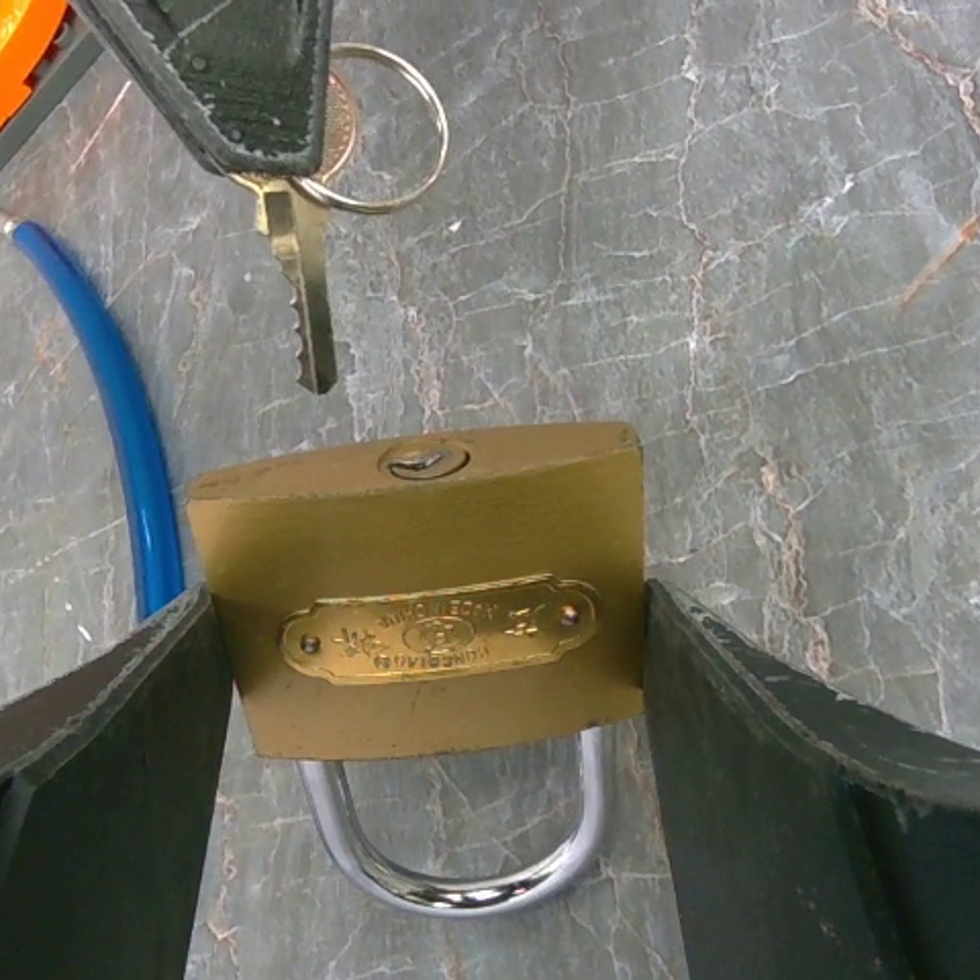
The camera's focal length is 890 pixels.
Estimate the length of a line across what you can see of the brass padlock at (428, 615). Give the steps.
Physical size ≈ 5.1 cm
Edges: (409, 439), (443, 752)
Apparent size = √((443 − 409)² + (752 − 439)²) = 315 px
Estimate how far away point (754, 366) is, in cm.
18.1
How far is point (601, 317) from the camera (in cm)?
20.3
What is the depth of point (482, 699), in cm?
13.9
